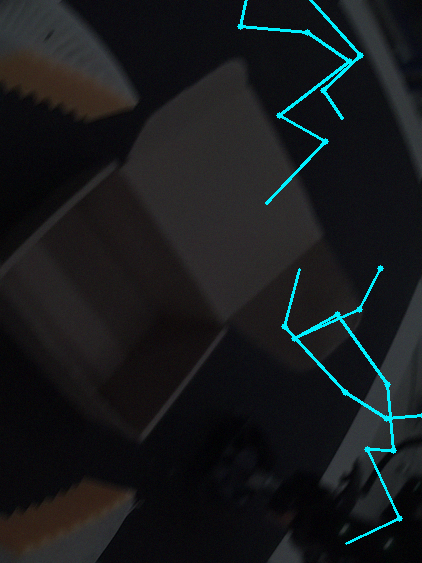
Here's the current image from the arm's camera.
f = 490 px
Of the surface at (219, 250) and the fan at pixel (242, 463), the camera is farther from the fan at pixel (242, 463).
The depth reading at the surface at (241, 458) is 52.4 centimeters.
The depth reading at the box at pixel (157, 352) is 44.4 centimeters.
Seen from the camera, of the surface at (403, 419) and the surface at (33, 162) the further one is the surface at (403, 419).
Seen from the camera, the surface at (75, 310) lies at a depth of 42.0 centimeters.
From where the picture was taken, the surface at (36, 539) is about 9.3 centimeters away.
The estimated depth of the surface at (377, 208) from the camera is 81.4 centimeters.
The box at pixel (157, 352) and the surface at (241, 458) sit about 17.5 centimeters from each other.
